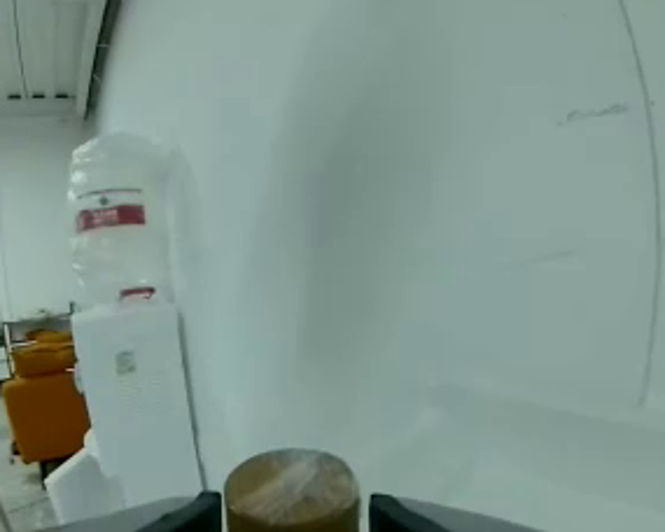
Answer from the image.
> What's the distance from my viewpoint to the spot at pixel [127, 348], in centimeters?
79.0
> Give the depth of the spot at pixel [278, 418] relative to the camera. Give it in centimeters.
52.5
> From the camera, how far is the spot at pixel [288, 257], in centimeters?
48.9
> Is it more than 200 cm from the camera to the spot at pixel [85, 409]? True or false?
False.
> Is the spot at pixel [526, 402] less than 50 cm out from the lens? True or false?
True.
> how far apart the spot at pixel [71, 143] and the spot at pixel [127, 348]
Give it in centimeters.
347.0
